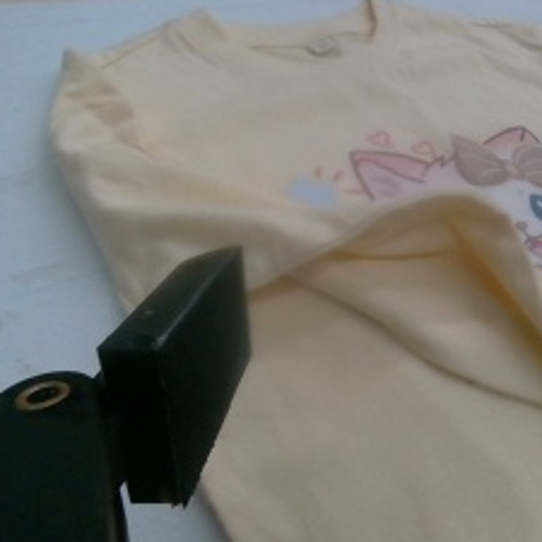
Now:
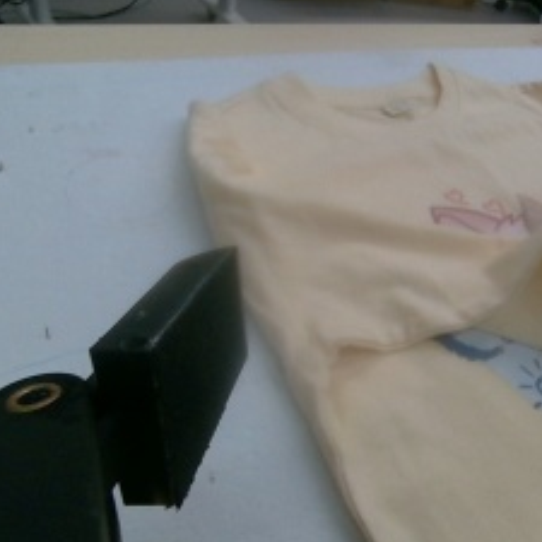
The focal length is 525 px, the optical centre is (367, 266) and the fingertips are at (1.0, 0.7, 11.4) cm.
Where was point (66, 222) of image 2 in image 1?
out of view
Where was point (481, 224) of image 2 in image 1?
[407, 168]
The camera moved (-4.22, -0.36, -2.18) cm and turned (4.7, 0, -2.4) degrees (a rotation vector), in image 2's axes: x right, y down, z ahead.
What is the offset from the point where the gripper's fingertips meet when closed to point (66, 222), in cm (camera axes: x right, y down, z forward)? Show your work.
Same point in image 1: out of view, so can't triangulate
Estimated depth ≈ 22.7 cm
Right of the camera = (x − centre x) × depth ÷ focal length = (66 − 367) × 22.7 ÷ 525 = -13.0 cm
Down from the camera = (y − centre y) × depth ÷ focal length = (222 − 266) × 22.7 ÷ 525 = -1.9 cm
Offset = (right, down, depth) − fingertips = (-13.0, -1.9, 22.7) − (1.0, 0.7, 11.4) = (-14.0, -2.6, 11.3) cm
Is that point where the fingertips would close? no
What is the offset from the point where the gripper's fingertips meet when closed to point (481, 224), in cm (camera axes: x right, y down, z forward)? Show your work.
Same point in image 1: (407, 168)
Lens distortion: small
Corrected for the turn = (407, 168) rotated by (-4.7, 0, 2.4) degrees = (410, 214)
Parallax in x = 410 − 481 = -71 px
Pixels from centre = 410 − 367 = 43 px
Depth = (focal length × move right − pixels from centre × move ahead) ÷ parallax = (525 × (-4.22) − 43 × (-2.18)) ÷ (-71) = (-2215.5 − (-93.74)) ÷ (-71) = -2121.76 ÷ (-71) = 29.9 cm
Right of the camera = (x − centre x) × depth ÷ focal length = (481 − 367) × 29.9 ÷ 525 = 6.5 cm
Down from the camera = (y − centre y) × depth ÷ focal length = (224 − 266) × 29.9 ÷ 525 = -2.4 cm
Offset = (right, down, depth) − fingertips = (6.5, -2.4, 29.9) − (1.0, 0.7, 11.4) = (5.5, -3.1, 18.5) cm
Is that point where the fingertips would close? no
